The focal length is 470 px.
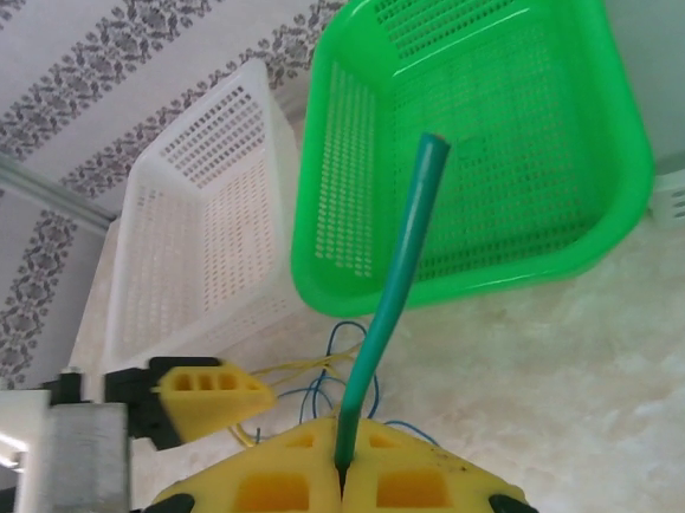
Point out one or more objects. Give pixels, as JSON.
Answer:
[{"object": "green cable", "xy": [394, 298]}]

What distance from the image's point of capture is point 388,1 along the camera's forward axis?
50.4 cm

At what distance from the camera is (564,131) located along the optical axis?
399mm

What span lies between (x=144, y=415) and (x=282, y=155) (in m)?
0.32

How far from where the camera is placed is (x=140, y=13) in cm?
57.1

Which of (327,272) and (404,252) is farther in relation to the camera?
(327,272)

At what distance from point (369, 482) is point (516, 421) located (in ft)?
0.99

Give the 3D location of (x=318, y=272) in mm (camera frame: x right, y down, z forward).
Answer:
(-20, 13, 390)

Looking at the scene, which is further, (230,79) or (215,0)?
(230,79)

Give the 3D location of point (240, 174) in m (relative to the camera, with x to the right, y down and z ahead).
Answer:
(-0.147, -0.119, 0.676)

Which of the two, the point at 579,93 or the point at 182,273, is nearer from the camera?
the point at 579,93

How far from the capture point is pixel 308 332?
0.48 metres

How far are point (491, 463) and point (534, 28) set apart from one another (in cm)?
41.0

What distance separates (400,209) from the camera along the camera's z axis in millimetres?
475

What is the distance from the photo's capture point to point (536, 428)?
32.1 centimetres

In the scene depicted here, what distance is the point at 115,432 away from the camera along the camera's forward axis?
0.508 ft

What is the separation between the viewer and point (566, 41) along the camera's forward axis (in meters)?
0.40

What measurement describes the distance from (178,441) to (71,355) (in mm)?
631
